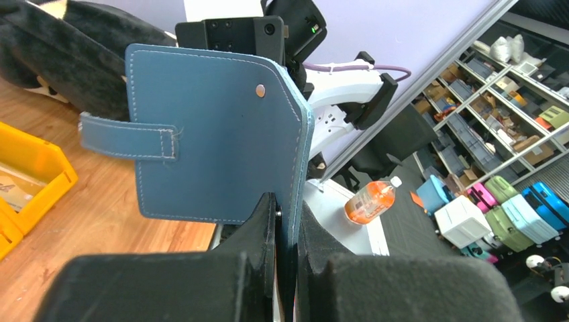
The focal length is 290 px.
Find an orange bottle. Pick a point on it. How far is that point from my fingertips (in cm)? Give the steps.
Where the fingertips would meet: at (288, 200), depth ≈ 14.9 cm
Orange bottle: at (372, 200), depth ≈ 90.6 cm
Ahead = object depth − fingertip depth = 90.6 − 14.9 = 75.7 cm
Right of the fingertips ≈ 26.0 cm
Down from the fingertips ≈ 9.7 cm
Total distance = √(ahead² + right² + down²) = √(75.7² + 26.0² + 9.7²) = 80.6 cm
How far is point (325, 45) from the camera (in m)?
0.755
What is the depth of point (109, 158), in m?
0.577
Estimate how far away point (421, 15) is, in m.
0.709
